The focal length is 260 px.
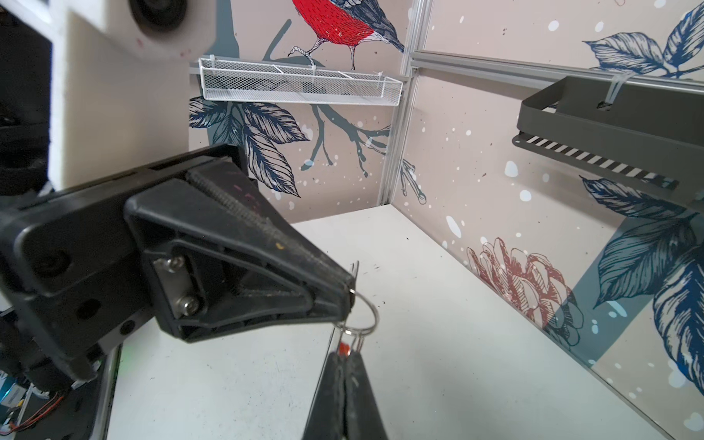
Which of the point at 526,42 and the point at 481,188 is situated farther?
the point at 481,188

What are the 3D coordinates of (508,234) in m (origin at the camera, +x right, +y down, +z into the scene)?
(0.359, 0.031, 0.611)

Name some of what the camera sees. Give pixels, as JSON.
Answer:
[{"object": "red tag", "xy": [343, 348]}, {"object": "metal ring", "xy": [366, 312]}]

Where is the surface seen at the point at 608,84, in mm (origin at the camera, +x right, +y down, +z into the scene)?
(374, -185, 388)

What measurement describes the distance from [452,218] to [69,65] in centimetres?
75.6

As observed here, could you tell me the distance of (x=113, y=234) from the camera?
0.085 meters

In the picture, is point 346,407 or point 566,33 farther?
point 566,33

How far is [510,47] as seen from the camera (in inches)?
21.21

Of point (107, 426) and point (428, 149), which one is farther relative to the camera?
point (428, 149)

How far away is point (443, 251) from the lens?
716 mm

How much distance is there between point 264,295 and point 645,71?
60.4 centimetres

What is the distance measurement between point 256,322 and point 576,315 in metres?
0.643

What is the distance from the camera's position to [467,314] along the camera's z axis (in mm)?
551

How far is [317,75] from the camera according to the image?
0.606 m

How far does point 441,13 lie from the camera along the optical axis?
65.4 centimetres

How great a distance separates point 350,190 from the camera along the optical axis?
2.861 feet

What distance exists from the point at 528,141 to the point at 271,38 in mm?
546

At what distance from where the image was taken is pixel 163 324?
0.367ft
